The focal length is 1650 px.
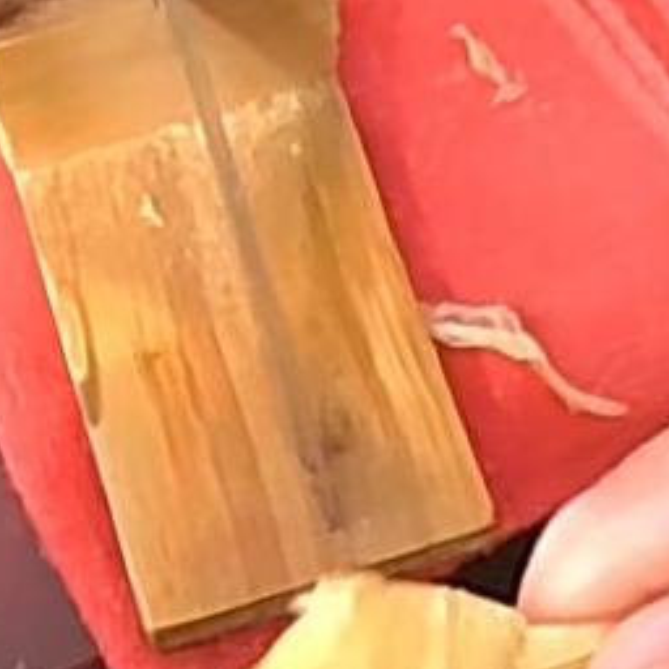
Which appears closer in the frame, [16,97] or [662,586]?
[662,586]

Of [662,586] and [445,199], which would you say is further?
[445,199]

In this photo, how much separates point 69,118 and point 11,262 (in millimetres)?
34

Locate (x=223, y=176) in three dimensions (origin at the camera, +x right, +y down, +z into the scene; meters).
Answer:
(-0.019, -0.027, 0.292)

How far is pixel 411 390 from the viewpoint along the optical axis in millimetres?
277

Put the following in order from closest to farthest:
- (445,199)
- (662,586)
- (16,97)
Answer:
1. (662,586)
2. (16,97)
3. (445,199)

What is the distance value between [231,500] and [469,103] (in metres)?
0.093

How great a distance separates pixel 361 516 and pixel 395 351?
30 millimetres

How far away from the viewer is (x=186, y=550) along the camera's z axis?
266 millimetres

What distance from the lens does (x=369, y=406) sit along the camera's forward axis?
276 millimetres

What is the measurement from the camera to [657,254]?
11.83 inches

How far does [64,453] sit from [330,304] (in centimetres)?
5.3

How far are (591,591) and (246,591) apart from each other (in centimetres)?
9.1

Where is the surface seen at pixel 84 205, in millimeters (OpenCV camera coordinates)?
(-44, -22, 291)

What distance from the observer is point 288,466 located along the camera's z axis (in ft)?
0.892

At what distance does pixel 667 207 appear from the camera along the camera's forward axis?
0.303 m

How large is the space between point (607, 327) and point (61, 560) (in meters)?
0.105

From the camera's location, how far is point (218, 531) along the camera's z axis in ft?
0.878

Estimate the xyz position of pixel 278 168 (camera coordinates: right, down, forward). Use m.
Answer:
(-0.010, -0.029, 0.293)

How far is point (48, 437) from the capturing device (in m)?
0.288

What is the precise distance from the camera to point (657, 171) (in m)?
0.306

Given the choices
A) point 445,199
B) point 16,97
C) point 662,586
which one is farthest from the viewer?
point 445,199
